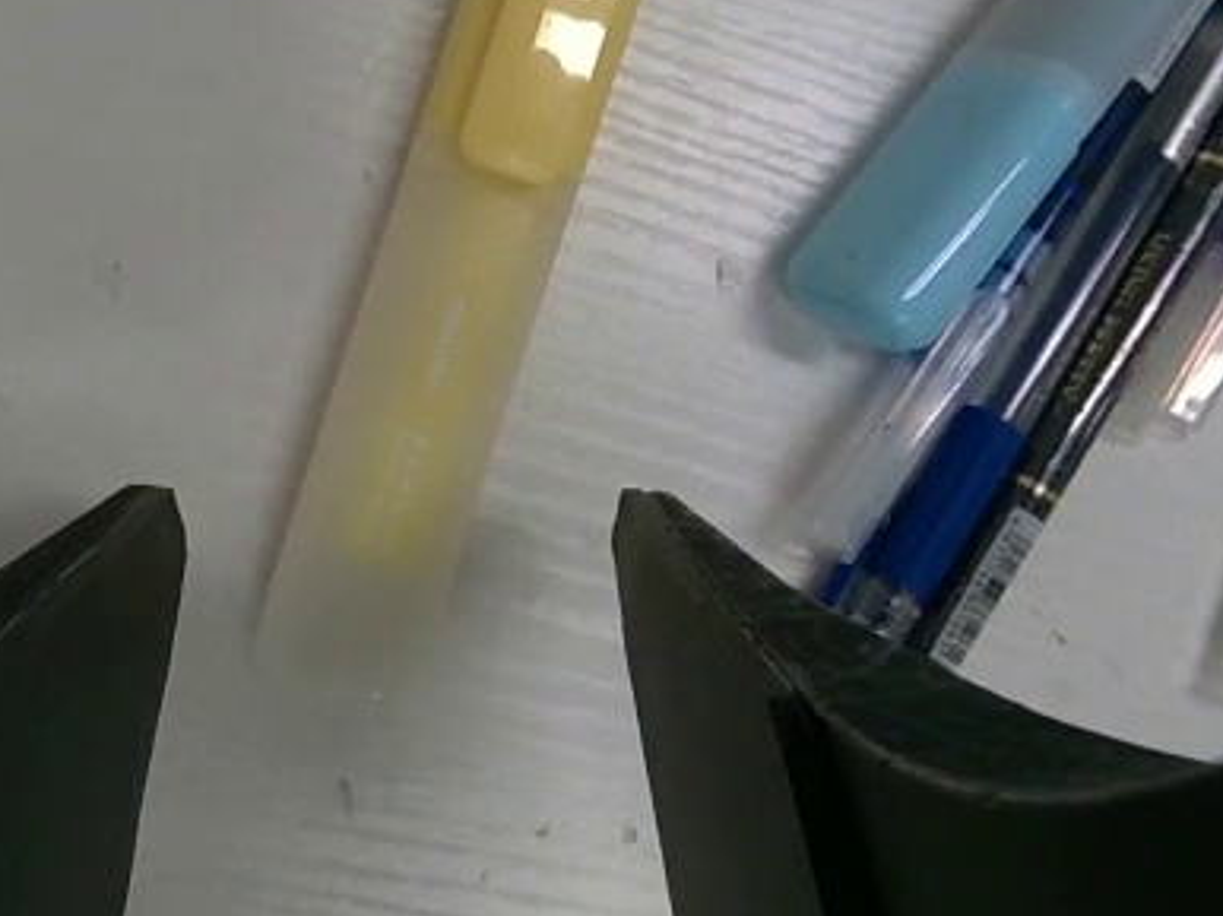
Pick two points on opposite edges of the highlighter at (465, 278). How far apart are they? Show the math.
Real span ≈ 2.3 cm
Endpoints: (379, 251), (539, 302)
Apparent span = √((539 - 379)² + (302 - 251)²) = 168 px
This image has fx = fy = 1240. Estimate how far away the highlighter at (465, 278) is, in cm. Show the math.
Depth = focal length × real span / apparent span = 1240 × 2.3 / 168 = 17.0 cm
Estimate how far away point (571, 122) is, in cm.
16.5
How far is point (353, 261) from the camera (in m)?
0.176
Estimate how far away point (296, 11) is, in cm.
17.4
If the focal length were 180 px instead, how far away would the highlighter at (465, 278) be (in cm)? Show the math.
Depth = focal length × real span / apparent span = 180 × 2.3 / 168 = 2.5 cm
